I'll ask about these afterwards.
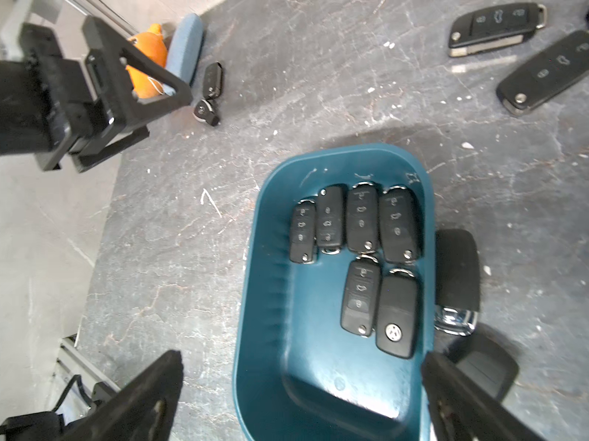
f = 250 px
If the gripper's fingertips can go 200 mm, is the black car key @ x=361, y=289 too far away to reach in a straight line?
No.

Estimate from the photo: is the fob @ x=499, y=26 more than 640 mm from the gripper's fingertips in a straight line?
No.

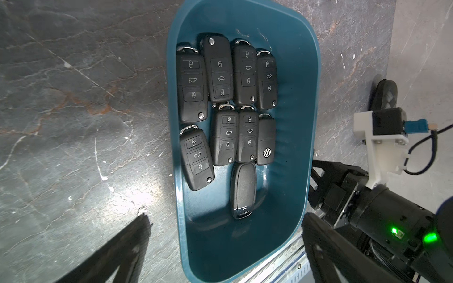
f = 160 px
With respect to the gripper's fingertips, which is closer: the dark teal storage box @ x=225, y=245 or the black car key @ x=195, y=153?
The black car key.

